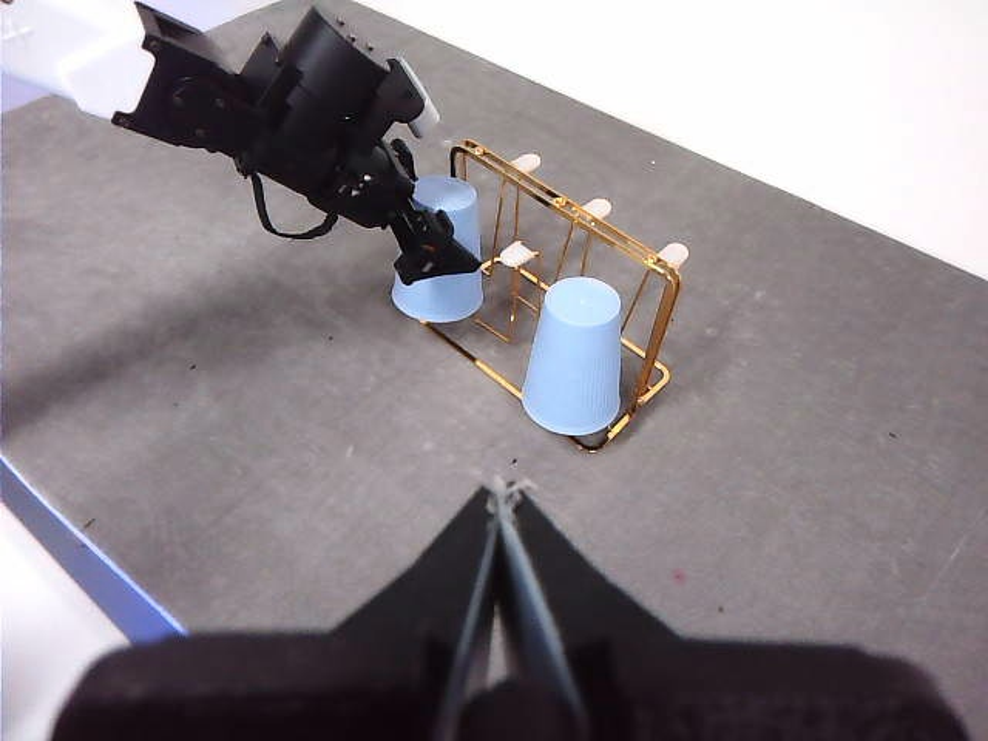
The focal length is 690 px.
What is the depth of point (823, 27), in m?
0.706
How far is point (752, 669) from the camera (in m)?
0.056
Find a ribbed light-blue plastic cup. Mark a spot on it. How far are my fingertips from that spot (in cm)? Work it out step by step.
Where the fingertips would meet: pixel (505, 502), depth ≈ 13.4 cm
Ribbed light-blue plastic cup: pixel (571, 392), depth ≈ 52.8 cm
Forward = object depth − fingertip depth = 52.8 − 13.4 = 39.4 cm
Right of the fingertips ≈ 5.0 cm
Down from the fingertips ≈ -0.7 cm
Straight-line distance = √(forward² + right² + down²) = √(39.4² + 5.0² + (-0.7)²) = 39.7 cm
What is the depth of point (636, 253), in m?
0.508
